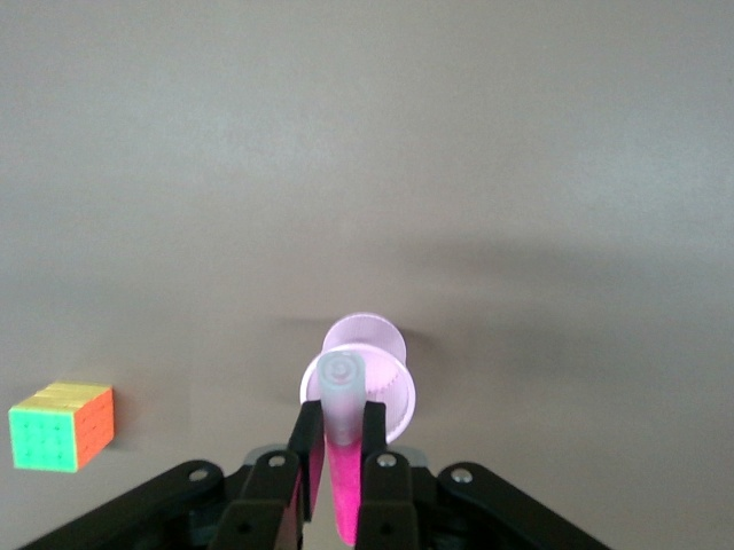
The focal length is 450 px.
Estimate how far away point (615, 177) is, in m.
0.398
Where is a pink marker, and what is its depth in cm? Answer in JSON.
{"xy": [358, 367], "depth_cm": 14.1}
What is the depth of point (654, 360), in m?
0.430
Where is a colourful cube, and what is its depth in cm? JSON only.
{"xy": [62, 424], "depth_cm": 40.4}
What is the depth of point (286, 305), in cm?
43.3
